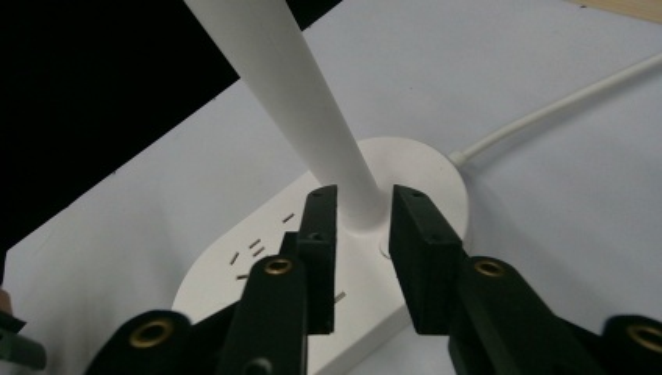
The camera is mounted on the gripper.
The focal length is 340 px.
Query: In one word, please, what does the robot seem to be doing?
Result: Grasping
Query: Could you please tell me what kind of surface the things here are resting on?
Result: A plain, pale grey-white surface
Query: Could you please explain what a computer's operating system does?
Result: It manages the computer's hardware and lets other programs run on it.
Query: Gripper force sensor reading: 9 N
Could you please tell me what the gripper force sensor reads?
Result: 9 N
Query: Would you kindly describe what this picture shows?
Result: Two dark gripper jaws are positioned around a white post that rises from a rounded white base with socket slots and a white cable.
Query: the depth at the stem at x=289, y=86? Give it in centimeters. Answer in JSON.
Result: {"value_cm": 10.2}
